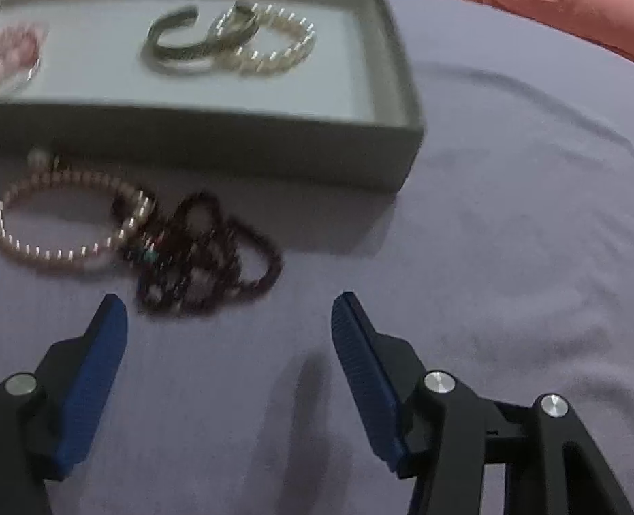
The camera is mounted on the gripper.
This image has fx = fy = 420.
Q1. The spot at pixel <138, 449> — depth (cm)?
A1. 10.6 centimeters.

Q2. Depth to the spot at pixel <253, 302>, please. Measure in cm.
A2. 13.9 centimeters.

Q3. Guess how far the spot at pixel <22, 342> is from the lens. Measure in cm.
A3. 11.4 centimeters.

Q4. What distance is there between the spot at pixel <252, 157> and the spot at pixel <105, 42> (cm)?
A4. 15.3 centimeters.

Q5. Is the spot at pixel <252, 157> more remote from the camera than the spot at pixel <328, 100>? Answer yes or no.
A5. No.

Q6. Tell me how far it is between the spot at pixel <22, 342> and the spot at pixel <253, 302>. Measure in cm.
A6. 8.2 centimeters.

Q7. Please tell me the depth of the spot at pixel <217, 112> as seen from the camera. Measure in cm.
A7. 13.6 centimeters.

